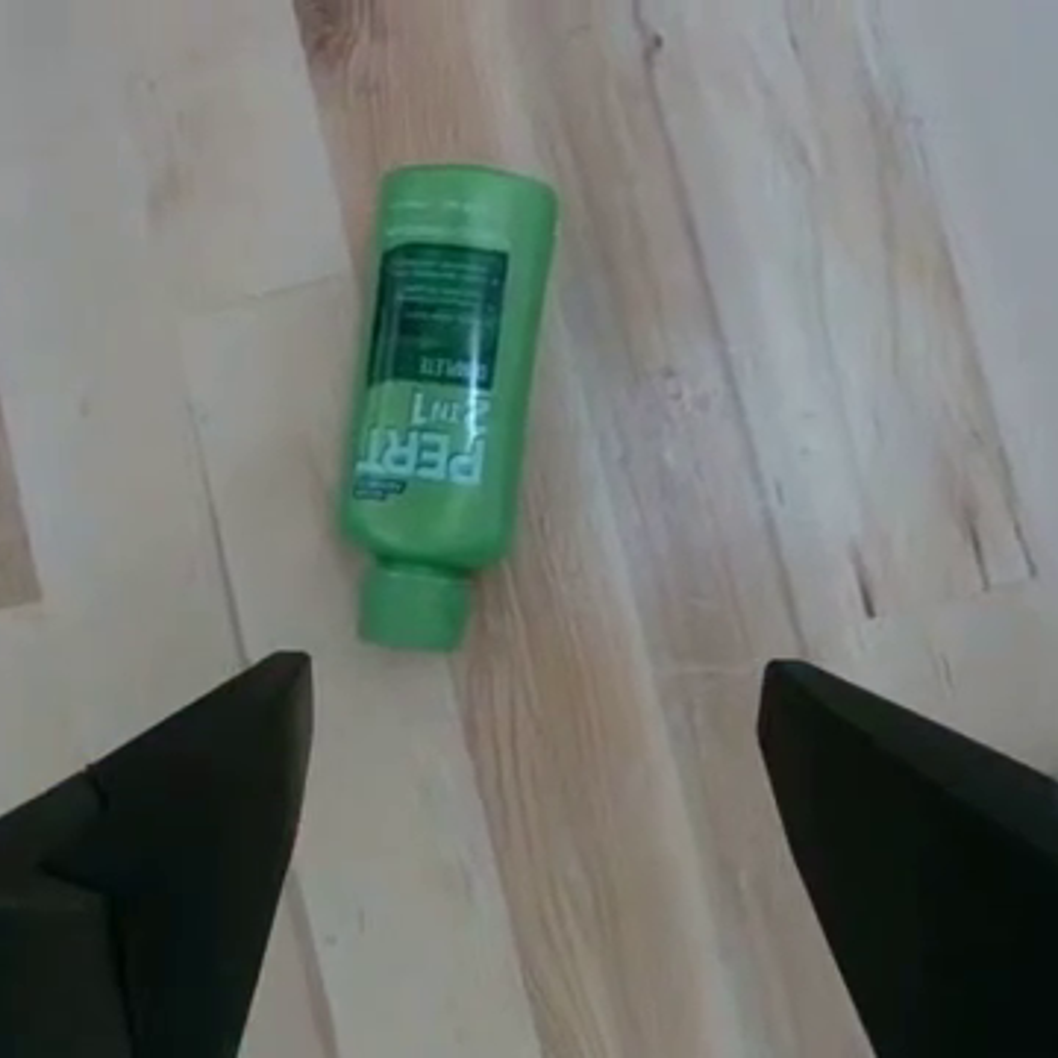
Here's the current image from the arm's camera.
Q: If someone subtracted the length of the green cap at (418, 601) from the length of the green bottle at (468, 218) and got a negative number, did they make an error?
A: Yes.
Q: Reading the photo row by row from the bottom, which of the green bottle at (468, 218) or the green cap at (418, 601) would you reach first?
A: The green cap.
